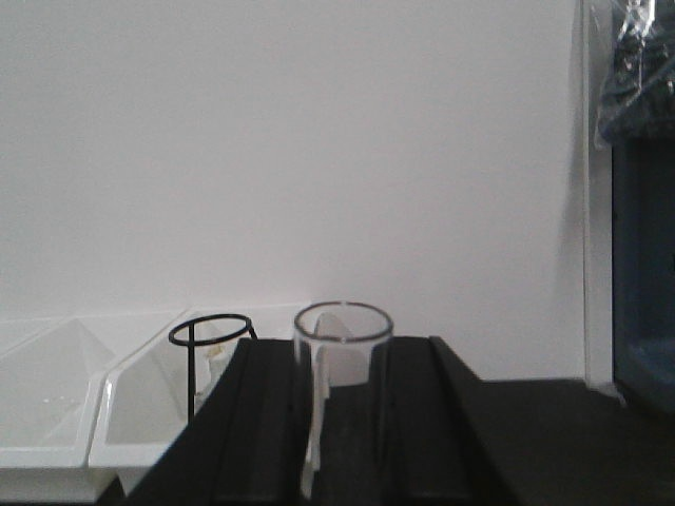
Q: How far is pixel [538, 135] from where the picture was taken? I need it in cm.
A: 56.9 cm.
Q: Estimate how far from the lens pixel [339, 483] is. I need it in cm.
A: 9.5 cm.
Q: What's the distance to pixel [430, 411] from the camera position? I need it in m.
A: 0.090 m.
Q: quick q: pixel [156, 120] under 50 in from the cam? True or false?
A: True.
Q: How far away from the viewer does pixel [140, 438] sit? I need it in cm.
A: 49.3 cm.
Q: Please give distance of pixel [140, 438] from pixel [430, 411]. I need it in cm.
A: 47.7 cm.
